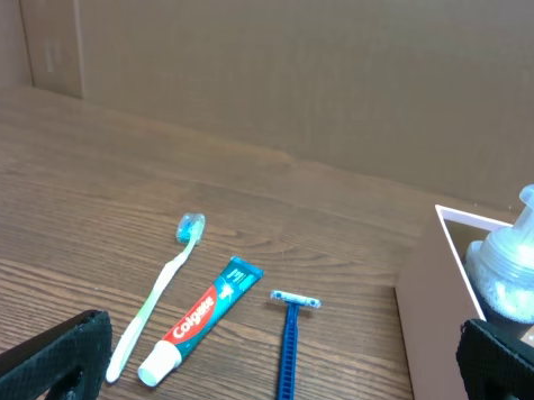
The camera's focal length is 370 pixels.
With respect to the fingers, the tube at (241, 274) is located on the left.
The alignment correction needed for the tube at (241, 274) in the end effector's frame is 0.04 metres to the left and 0.14 metres down.
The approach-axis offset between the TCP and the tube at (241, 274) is 0.20 metres.
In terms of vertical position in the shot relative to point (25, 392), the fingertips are further up.
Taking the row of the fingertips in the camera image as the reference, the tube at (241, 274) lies above it.
